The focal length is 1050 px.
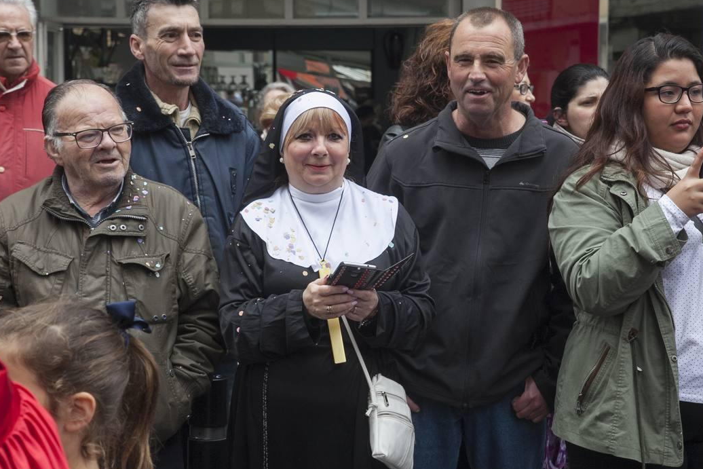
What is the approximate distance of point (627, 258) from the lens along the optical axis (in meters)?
2.88

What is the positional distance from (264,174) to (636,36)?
598 centimetres

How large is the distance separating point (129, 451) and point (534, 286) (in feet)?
4.58

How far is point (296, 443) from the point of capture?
3.24m

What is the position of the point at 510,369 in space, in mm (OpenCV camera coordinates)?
(517, 439, 3399)

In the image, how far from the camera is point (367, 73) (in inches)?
392

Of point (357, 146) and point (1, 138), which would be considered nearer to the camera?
point (357, 146)

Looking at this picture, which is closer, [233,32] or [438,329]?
[438,329]

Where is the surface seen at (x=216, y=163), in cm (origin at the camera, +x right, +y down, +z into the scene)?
(-51, -27, 400)

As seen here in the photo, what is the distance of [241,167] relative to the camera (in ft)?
13.4

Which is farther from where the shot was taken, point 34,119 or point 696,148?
point 34,119

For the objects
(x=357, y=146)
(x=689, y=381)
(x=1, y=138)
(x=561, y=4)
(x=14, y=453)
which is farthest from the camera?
(x=561, y=4)

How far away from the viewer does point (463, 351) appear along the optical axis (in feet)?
11.2

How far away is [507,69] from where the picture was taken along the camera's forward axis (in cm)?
350

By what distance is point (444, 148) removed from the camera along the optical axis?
3501 mm

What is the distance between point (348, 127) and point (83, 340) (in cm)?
132

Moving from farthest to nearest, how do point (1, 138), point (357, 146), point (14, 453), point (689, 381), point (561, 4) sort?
point (561, 4) > point (1, 138) > point (357, 146) > point (689, 381) > point (14, 453)

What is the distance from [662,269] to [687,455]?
554 millimetres

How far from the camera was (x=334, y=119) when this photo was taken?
3392mm

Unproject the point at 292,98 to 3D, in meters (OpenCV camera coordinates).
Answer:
(-0.19, -0.45, 3.47)

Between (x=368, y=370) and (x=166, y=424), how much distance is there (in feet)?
2.15

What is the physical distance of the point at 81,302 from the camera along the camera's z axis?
104 inches

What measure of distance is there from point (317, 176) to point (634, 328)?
1093 millimetres
